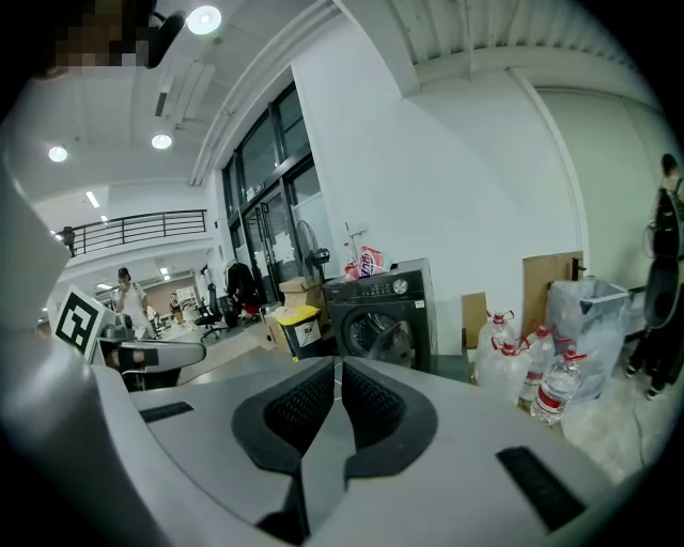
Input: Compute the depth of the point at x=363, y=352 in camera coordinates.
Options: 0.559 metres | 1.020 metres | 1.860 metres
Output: 1.020 metres
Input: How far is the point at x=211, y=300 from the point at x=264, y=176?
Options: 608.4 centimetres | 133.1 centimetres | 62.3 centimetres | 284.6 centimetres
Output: 284.6 centimetres
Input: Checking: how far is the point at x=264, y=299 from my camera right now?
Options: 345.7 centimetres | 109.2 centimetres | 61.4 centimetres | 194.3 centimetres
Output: 345.7 centimetres
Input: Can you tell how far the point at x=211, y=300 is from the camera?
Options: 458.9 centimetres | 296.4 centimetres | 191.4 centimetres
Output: 296.4 centimetres
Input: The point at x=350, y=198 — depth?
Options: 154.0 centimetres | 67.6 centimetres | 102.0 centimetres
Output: 154.0 centimetres
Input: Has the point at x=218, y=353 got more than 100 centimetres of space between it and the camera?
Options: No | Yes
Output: Yes
